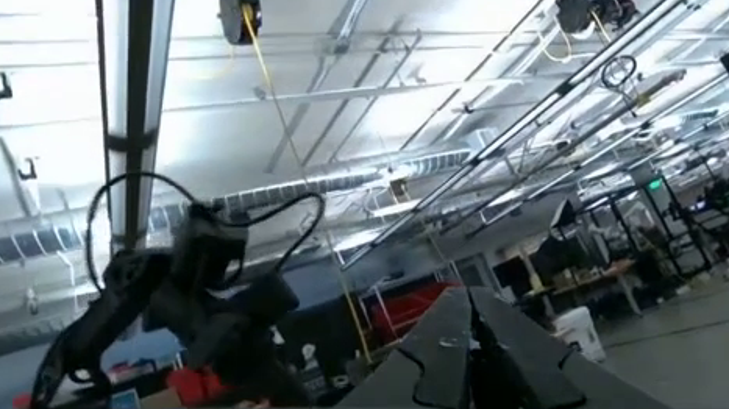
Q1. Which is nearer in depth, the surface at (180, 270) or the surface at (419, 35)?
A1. the surface at (180, 270)

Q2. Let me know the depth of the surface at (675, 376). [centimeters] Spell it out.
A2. three hundred thirty-five centimetres

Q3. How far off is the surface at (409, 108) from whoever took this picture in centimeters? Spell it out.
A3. four hundred fifty-one centimetres

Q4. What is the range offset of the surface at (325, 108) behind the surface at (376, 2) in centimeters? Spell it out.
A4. eighty-five centimetres

